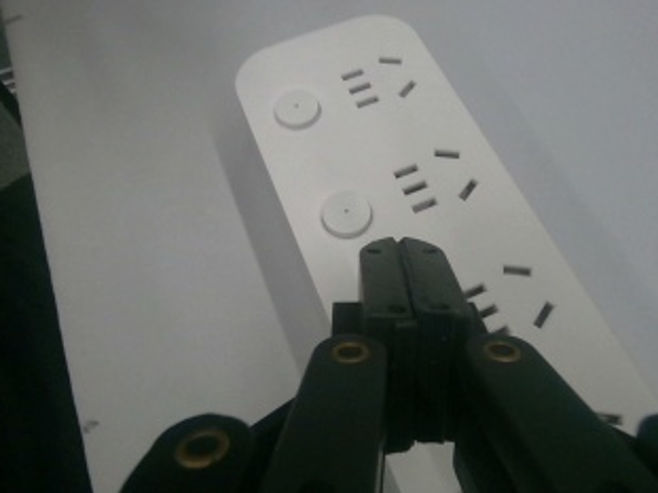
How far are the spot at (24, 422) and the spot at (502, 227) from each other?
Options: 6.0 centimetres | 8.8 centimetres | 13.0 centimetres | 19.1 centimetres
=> 19.1 centimetres
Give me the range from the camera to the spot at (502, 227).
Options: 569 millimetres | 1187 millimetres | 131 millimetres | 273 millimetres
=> 131 millimetres
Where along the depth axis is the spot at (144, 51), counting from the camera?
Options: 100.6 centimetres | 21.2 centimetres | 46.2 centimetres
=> 21.2 centimetres
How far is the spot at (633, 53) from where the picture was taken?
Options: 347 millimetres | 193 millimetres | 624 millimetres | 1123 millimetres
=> 193 millimetres
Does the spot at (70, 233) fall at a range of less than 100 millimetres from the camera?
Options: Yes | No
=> No
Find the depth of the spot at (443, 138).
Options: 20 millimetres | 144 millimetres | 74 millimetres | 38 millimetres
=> 144 millimetres
